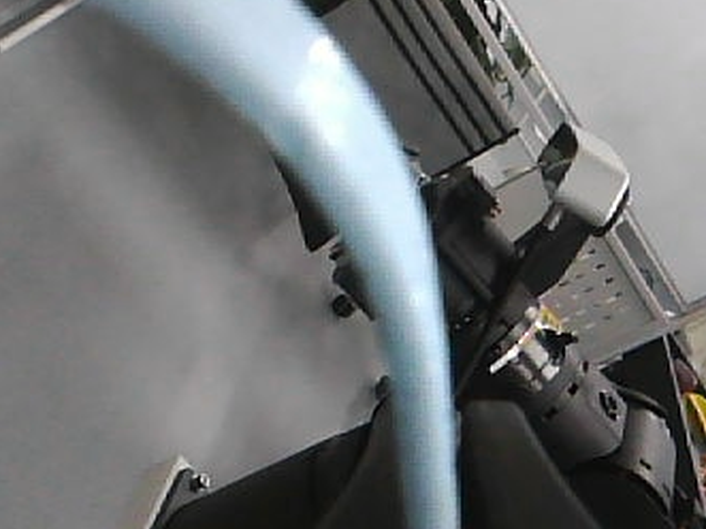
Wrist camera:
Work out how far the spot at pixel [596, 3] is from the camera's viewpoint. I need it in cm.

Estimated at 191.6 centimetres.

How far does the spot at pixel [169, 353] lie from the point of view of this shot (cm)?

The depth is 198.8 centimetres.

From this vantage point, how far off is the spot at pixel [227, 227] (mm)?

2414 millimetres from the camera.

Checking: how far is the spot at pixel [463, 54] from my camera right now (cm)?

It's 197.4 centimetres away.

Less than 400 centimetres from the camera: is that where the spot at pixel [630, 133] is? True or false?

true

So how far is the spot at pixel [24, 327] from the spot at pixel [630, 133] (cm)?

About 114.9 centimetres, straight-line.

